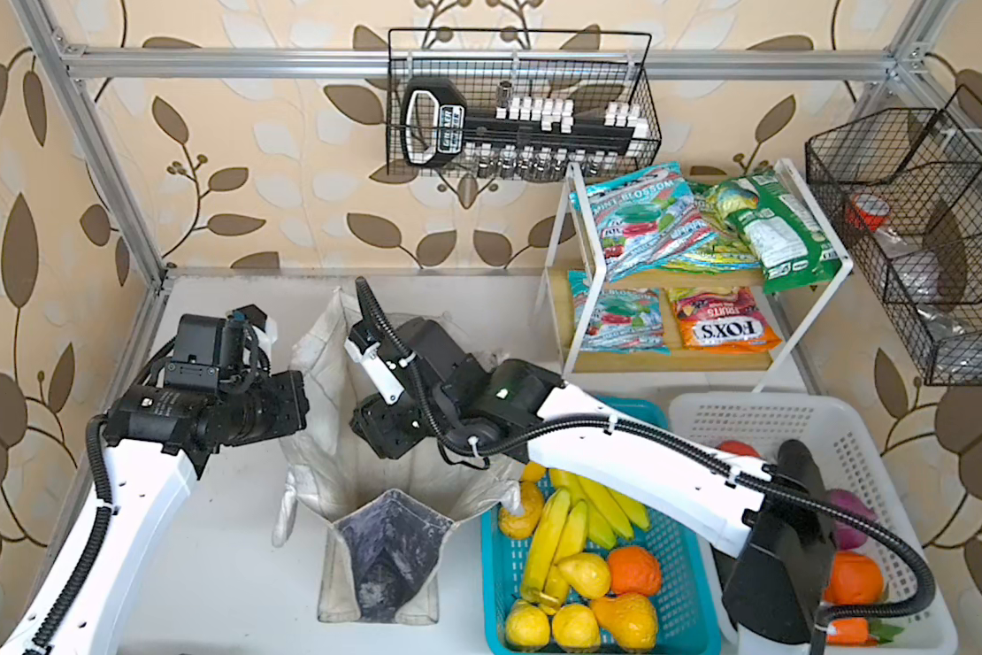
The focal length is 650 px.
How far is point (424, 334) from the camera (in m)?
0.59
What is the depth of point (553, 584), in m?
0.83
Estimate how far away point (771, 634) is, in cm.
49.8
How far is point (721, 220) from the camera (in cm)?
79.0
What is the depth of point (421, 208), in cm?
115.2
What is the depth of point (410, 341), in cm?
58.7
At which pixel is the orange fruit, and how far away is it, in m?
(630, 568), 0.819 m
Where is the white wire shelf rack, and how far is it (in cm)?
(669, 273), 76.6 cm
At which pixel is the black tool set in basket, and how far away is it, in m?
(517, 136), 0.853 m
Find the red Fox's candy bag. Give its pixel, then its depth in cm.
(716, 322), 91.3 cm
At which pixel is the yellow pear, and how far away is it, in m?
(631, 618), 0.781 m
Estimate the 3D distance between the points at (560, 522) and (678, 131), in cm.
63.2
